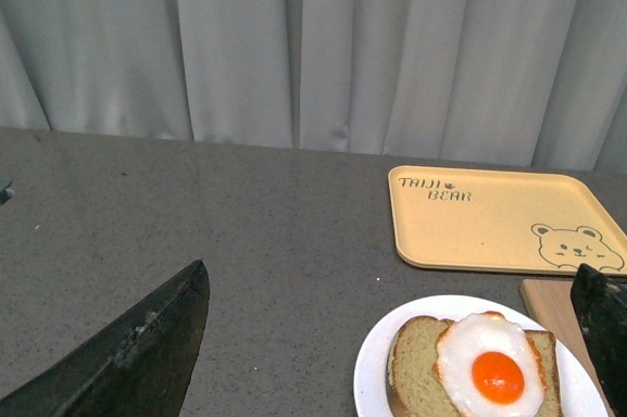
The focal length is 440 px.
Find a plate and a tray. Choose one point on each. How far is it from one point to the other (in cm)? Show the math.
Plate: pixel (373, 389), depth ≈ 35.1 cm
Tray: pixel (460, 218), depth ≈ 60.5 cm
Difference in the image plane ≈ 18.6 cm
Depth difference = 60.5 - 35.1 = 25.4 cm
Straight-line distance = sqrt(difference in the image plane^2 + depth difference^2) = sqrt(18.6^2 + 25.4^2) = 31.5 cm
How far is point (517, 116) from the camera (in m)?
0.699
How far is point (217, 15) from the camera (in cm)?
62.7
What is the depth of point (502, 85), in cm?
67.1
